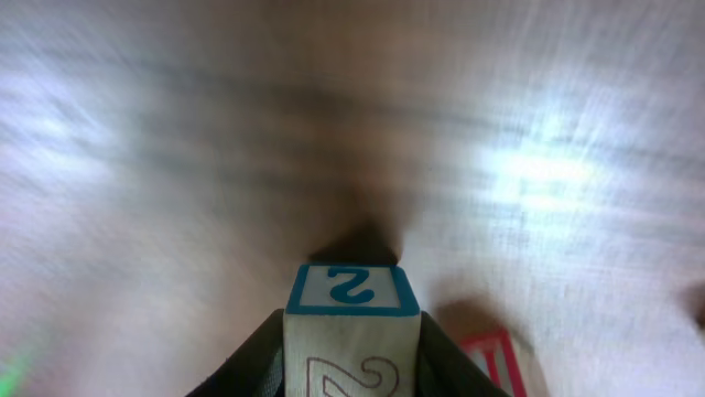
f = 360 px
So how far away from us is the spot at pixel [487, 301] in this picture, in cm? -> Looks like 11.3 cm.
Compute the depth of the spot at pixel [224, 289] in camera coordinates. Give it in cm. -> 11.5 cm or so.
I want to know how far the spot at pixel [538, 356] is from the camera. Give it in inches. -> 5.4 in, roughly.
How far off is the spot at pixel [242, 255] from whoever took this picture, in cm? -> Around 10.2 cm.
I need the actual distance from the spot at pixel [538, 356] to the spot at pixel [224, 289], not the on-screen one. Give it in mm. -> Straight line: 119 mm.
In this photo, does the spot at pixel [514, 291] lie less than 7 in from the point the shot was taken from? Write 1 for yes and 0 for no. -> 1
